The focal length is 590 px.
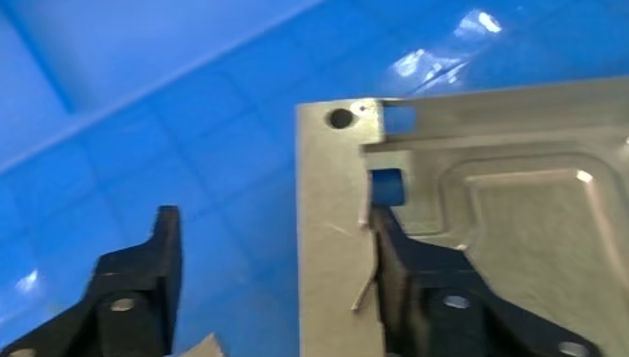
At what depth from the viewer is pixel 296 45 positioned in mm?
325

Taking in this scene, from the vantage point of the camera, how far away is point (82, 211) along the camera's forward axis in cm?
27.6

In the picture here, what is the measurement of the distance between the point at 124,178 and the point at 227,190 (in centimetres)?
5.5

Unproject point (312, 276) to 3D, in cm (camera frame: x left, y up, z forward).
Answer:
(0.1, -2.9, 17.3)

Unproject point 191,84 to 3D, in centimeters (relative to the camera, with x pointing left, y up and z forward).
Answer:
(6.7, 5.1, 31.8)

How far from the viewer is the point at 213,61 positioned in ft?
1.066

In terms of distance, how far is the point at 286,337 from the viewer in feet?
0.743

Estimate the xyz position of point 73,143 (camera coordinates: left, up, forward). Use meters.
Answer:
(0.129, 0.019, 0.303)

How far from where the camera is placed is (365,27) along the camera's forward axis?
12.84 inches

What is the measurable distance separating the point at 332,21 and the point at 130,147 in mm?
130

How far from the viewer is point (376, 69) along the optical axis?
30.6 cm

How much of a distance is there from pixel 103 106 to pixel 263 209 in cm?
11.3

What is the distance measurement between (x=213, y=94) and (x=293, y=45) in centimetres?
5.2

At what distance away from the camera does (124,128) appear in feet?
1.000

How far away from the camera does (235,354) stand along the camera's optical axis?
0.224 metres

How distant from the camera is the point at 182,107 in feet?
1.013
